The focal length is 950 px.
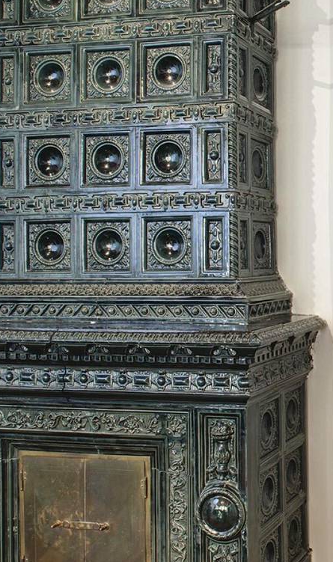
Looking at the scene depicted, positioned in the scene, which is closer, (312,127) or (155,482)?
(155,482)

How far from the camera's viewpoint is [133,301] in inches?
115

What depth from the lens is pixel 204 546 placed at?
285 centimetres

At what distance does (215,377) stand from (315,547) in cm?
110

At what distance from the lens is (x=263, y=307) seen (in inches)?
120

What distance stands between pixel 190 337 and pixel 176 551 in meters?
0.67

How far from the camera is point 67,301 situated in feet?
9.78

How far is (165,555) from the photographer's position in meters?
2.89

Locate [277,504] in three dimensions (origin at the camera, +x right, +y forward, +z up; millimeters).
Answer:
(361, 3163, -724)

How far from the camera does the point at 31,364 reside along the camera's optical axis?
9.52 ft

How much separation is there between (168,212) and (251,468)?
814 millimetres

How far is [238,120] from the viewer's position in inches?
118

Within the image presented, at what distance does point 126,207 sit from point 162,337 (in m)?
0.49

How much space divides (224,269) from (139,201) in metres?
0.35

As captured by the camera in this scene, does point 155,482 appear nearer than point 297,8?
Yes

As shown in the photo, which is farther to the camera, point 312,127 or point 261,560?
point 312,127

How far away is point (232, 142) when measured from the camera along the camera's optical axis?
9.72 ft

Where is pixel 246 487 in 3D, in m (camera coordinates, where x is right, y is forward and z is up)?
(0.23, 2.82, -0.60)

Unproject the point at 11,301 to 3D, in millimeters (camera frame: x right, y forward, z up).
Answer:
(-497, 3025, -65)

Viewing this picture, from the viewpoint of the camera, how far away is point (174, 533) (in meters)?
2.88

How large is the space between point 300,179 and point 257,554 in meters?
1.36
